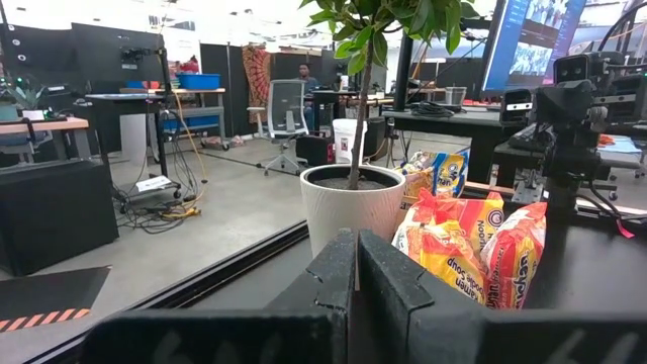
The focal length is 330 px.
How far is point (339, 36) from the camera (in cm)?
38.1
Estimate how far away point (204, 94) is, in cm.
529.2
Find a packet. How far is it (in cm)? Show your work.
Pixel: (511, 253)
Opposite edges: (487, 243), (538, 262)
Size in pixels = √((538 - 487)² + (262 - 243)²) = 54 px
Real size ≈ 4.9 cm
Depth = focal length · real size / size in pixels = 330 · 4.9 / 54 = 29.9 cm
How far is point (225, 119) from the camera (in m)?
5.605
